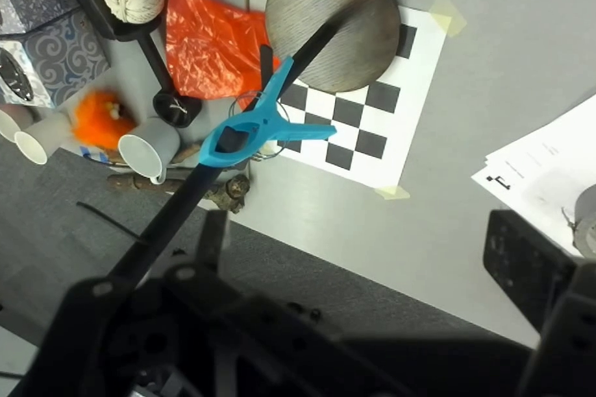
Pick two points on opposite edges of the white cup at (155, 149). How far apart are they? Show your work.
True span: about 8.3 cm
Edges: (129, 133), (171, 160)
Span in pixels = sqrt((171 - 129)^2 + (160 - 133)^2) = 50 px
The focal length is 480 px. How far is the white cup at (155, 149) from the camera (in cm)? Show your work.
Depth = focal length * true span / span in pixels = 480 * 8.3 / 50 = 79.7 cm
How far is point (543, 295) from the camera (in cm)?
12.7
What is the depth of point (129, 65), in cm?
80.1
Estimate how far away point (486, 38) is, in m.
0.52
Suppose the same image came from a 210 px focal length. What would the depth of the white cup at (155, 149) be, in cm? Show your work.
Depth = focal length * true span / span in pixels = 210 * 8.3 / 50 = 34.9 cm
